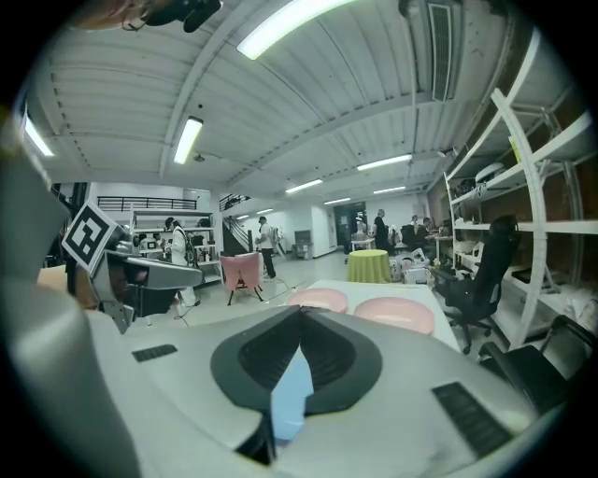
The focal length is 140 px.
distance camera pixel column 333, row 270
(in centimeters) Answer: Approx. 406.2 centimeters
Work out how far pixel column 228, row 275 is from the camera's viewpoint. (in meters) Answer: Approx. 2.136 meters
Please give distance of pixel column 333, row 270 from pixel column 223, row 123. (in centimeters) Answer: Approx. 428.5 centimeters
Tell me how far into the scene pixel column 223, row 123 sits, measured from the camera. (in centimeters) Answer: Approx. 175.3 centimeters
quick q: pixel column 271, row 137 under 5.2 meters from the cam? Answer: Yep
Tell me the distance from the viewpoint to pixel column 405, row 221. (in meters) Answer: Approx. 4.924 meters
